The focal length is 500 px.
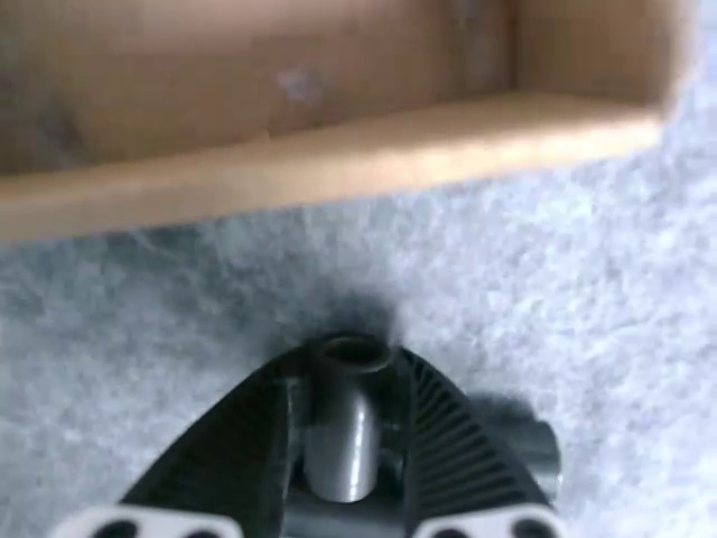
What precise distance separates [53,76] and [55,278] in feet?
0.136

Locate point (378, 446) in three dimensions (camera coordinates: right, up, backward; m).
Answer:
(0.001, -0.039, -0.113)

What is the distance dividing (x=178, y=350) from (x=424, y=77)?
0.267ft

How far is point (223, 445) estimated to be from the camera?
0.089m

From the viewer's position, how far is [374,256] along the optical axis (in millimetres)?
110

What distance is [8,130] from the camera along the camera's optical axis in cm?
10.1

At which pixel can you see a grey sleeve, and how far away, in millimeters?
(350,426), 106 millimeters

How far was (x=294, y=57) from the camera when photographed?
98 mm

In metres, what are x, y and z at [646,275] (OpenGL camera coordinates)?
(0.061, -0.001, -0.114)

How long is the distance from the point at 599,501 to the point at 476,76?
114mm

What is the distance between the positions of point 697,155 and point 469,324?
59 mm

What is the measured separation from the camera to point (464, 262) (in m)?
0.111

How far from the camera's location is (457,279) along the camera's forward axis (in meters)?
0.113

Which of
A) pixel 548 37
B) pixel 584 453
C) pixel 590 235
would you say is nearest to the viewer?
pixel 548 37

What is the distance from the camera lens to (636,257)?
11.2 centimetres

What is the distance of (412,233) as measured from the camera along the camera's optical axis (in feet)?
0.356

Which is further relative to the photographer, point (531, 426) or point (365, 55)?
point (531, 426)

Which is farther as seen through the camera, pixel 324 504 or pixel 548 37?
pixel 324 504
